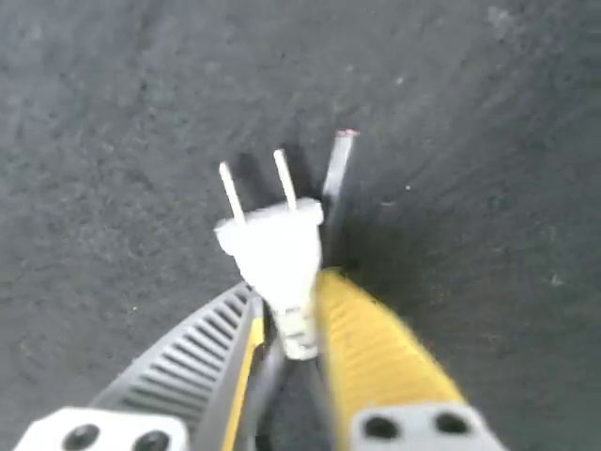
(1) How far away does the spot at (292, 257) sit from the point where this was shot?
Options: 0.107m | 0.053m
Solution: 0.107m
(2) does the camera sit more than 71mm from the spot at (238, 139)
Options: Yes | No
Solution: Yes
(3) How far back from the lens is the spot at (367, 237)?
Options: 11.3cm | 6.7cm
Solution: 11.3cm
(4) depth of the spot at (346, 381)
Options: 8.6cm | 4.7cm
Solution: 8.6cm
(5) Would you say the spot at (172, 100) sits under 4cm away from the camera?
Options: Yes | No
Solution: No
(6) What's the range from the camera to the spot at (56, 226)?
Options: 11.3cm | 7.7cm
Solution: 11.3cm
